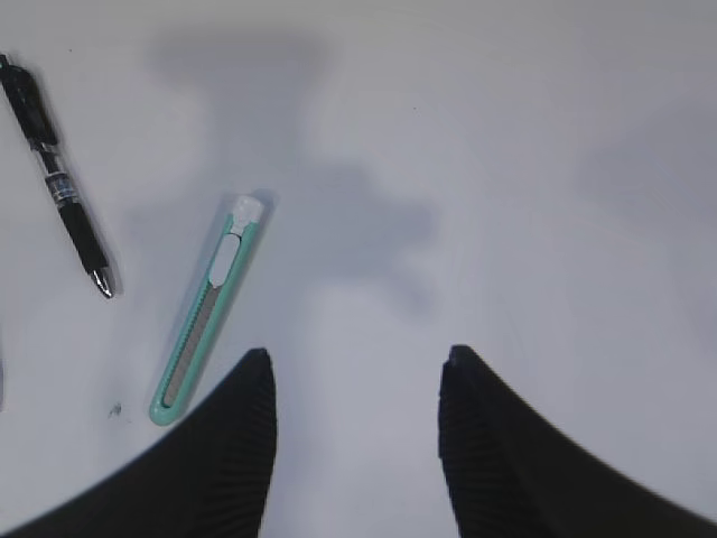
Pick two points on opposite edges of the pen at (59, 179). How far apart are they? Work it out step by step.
Actual size ≈ 13.9 cm
Endpoints: (10, 64), (110, 297)
Size in pixels = √((110 - 10)² + (297 - 64)²) = 254 px
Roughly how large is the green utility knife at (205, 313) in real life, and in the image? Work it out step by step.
Actual size ≈ 12.8 cm
Endpoints: (160, 425), (253, 198)
Size in pixels = √((253 - 160)² + (425 - 198)²) = 245 px
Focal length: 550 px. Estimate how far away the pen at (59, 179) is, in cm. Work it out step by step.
Depth = focal length · actual size / size in pixels = 550 · 13.9 / 254 = 30.1 cm
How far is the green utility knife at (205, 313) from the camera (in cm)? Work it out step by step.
Depth = focal length · actual size / size in pixels = 550 · 12.8 / 245 = 28.7 cm
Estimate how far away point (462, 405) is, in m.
0.099
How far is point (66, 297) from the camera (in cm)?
30.1
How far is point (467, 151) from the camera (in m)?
0.307
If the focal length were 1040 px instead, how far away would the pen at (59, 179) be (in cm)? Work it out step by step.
Depth = focal length · actual size / size in pixels = 1040 · 13.9 / 254 = 56.9 cm
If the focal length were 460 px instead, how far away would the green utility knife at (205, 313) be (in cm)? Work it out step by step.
Depth = focal length · actual size / size in pixels = 460 · 12.8 / 245 = 24.0 cm
